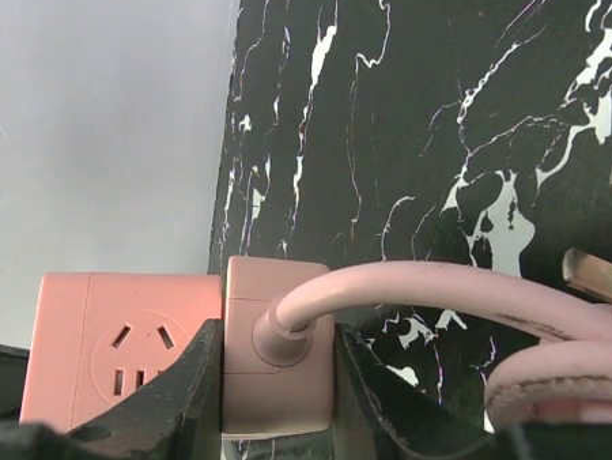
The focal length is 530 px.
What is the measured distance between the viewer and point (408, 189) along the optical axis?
0.591ft

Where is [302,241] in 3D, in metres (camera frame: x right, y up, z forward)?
(-0.002, -0.006, 0.261)

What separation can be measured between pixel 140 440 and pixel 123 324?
0.10m

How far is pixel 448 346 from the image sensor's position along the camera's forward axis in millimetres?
167

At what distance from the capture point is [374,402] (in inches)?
3.40

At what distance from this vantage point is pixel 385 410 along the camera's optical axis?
0.272ft

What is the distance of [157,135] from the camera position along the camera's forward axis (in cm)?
41.0

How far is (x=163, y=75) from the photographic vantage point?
38.4 cm

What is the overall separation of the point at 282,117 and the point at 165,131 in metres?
0.17

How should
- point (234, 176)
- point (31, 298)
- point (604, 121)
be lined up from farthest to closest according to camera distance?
point (31, 298), point (234, 176), point (604, 121)

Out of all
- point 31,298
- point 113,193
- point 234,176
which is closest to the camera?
point 234,176

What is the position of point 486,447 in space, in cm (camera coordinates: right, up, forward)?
(1.2, -1.5, 3.6)

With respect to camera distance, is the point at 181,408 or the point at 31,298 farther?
the point at 31,298

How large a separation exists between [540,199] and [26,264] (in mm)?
435

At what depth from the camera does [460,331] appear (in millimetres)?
161

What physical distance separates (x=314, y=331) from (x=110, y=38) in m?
0.30

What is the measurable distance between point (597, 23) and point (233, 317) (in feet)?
0.34

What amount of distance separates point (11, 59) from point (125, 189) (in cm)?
12.5

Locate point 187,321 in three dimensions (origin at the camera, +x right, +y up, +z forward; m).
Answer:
(-0.036, -0.028, 0.160)

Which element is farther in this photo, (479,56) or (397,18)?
(397,18)

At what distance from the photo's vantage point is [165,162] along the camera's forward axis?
1.398 feet

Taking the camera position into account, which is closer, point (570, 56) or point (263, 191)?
point (570, 56)

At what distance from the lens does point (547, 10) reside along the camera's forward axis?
0.13 metres
